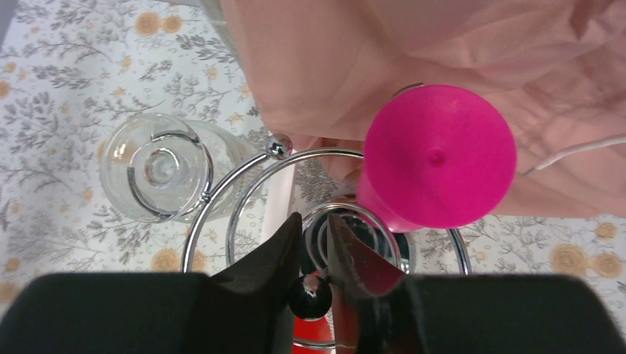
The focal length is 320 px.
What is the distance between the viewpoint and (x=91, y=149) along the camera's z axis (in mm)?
459

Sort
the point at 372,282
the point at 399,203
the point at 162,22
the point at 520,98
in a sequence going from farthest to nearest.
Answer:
1. the point at 162,22
2. the point at 520,98
3. the point at 399,203
4. the point at 372,282

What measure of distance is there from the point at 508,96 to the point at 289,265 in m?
0.224

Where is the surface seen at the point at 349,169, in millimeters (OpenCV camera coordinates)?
(39, -13, 373)

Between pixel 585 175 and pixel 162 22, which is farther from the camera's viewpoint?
pixel 162 22

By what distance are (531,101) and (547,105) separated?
0.41 inches

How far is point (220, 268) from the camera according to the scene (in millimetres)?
414

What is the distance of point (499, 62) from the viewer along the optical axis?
13.8 centimetres

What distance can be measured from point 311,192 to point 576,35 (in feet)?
1.059

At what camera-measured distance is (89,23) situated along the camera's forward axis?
0.489 metres

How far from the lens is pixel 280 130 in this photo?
0.229 m

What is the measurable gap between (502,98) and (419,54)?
0.119 meters

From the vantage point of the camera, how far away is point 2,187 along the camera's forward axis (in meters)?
0.469

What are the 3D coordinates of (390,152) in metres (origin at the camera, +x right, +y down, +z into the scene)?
(0.038, -0.015, 0.166)

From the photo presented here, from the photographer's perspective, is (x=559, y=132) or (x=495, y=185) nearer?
(x=495, y=185)

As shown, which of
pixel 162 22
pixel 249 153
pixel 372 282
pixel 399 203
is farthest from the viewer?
pixel 162 22

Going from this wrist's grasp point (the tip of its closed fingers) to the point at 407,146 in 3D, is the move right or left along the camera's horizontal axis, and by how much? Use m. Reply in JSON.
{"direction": "right", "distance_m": 0.048}

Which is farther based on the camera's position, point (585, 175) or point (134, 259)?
point (134, 259)

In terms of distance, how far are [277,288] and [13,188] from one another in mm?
596

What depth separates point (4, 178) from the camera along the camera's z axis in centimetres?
47.1

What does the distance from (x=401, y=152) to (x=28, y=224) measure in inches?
21.62

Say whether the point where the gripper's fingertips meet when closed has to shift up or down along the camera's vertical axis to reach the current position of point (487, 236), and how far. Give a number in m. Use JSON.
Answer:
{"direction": "down", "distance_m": 0.048}

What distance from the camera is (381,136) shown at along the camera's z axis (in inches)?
6.58

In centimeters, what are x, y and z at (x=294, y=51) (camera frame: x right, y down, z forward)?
(-1.0, -6.0, 14.9)

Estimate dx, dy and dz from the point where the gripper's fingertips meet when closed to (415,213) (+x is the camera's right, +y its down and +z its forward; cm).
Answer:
(5.1, -0.2, 0.9)

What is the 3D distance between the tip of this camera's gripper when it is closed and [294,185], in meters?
0.263

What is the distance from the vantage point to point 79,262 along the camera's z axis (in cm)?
43.9
